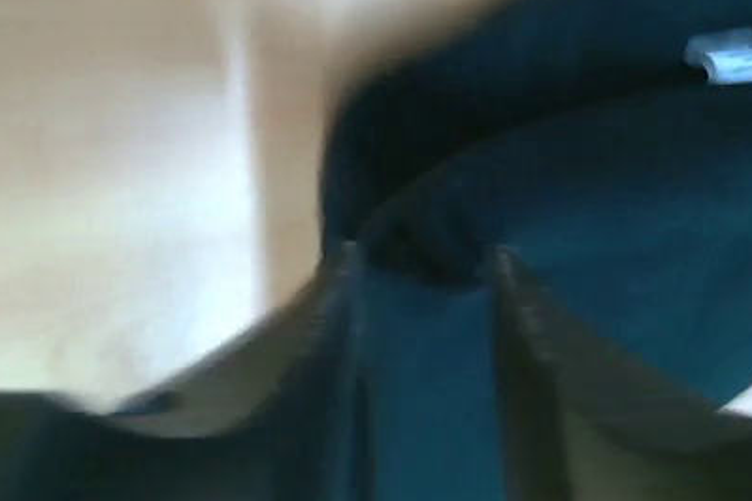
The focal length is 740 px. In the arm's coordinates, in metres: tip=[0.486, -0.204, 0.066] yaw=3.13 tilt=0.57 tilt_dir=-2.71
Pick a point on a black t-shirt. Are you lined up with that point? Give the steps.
Black t-shirt: at (700, 194)
Going straight down, the gripper lands at: (330, 146)
Gap right in the image ≈ 0.103 m
Gap up in the image ≈ -0.033 m
Image right, in the arm's axes = (cos(yaw), sin(yaw)) = (cos(3.13), sin(3.13)) = (-1.000, 0.012)
Image up, in the arm's axes = (-sin(yaw), cos(yaw)) = (-0.012, -1.000)
Move = gap right * image right + gap up * image up = 0.103 * (-1.000, 0.012) + (-0.033) * (-0.012, -1.000) = (-0.103, 0.034) m
Goal = tip + move = (0.486, -0.204) + (-0.103, 0.034) = (0.383, -0.170) m
Distance to move = sqrt((-0.103)^2 + 0.034^2) = 0.108 m
Lined up (within 0.02 m)? 0.108 >= 0.02, so no
